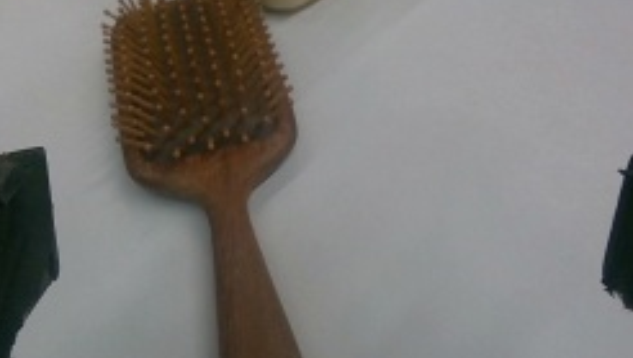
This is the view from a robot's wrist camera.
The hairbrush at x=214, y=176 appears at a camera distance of 24 cm.
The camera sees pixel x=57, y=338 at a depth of 22 cm.
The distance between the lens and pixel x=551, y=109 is 29 cm.
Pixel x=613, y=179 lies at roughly 26 cm from the camera.
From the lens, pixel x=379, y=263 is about 24 cm away.
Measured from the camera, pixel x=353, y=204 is 26 cm away.
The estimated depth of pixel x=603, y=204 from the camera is 25 cm.
